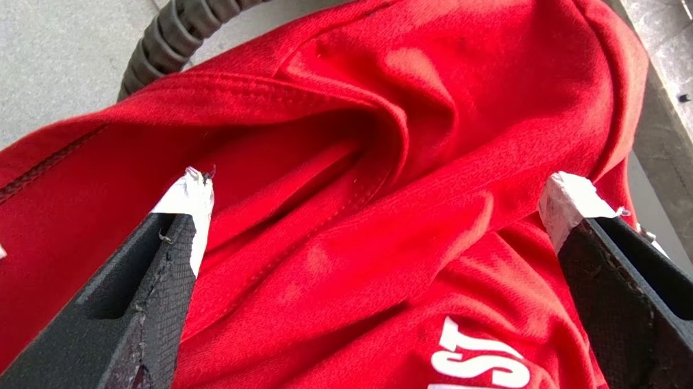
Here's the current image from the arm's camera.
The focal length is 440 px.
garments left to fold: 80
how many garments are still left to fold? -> There are 80 garments left to fold.
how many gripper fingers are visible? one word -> Two
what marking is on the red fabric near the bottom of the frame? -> White capital letters, "ST" visible
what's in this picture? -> A crumpled red garment with white lettering lies between two dark gripper fingers with torn white tips, with grey surfaces and a ribbed grey piece behind it.
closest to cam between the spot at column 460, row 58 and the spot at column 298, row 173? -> That's the spot at column 298, row 173.
